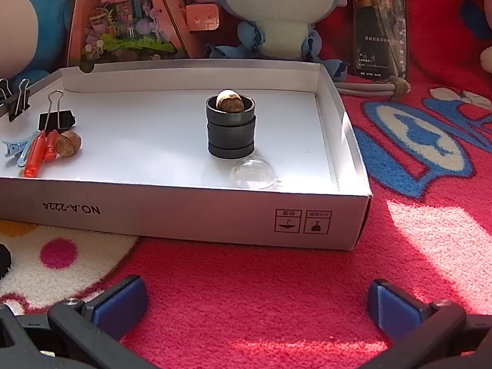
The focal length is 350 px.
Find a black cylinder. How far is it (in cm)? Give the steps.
Position in the image: (229, 131)
Endpoints: (207, 128), (254, 126)
Apparent size = √((254 - 207)² + (128 - 126)²) = 47 px
True size ≈ 3.2 cm
Distance = focal length · true size / apparent size = 350 · 3.2 / 47 = 23.8 cm
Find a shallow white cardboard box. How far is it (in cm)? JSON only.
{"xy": [143, 173], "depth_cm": 22.4}
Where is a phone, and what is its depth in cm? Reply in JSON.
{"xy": [380, 4], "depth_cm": 39.5}
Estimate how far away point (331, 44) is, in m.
0.420
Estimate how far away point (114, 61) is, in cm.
37.7
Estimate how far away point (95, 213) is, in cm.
16.7
